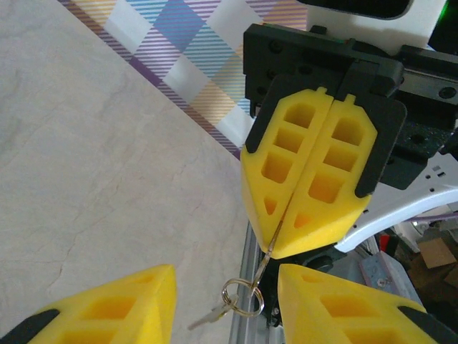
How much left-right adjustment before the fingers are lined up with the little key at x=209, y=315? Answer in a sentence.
To be in line with the little key at x=209, y=315, the fingertips should slide 0.022 metres left.
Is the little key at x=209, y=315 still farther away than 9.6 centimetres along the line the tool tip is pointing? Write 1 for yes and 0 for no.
1
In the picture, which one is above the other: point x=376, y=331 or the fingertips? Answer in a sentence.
In the picture, the fingertips are above point x=376, y=331.
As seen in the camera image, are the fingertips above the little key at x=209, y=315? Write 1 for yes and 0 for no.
1.
